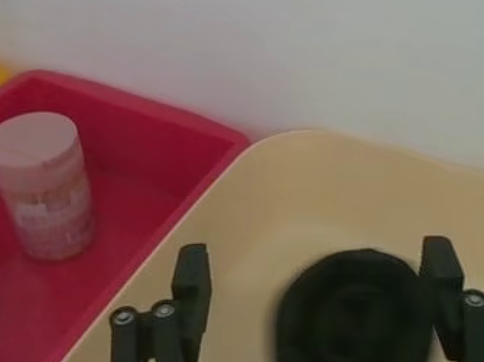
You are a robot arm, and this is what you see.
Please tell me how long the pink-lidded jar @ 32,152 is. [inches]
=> About 3.5 in, I think.
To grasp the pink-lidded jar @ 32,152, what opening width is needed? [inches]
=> It's about 1.8 in across.
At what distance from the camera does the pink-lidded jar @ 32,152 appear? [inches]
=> 12.0 in from the camera.
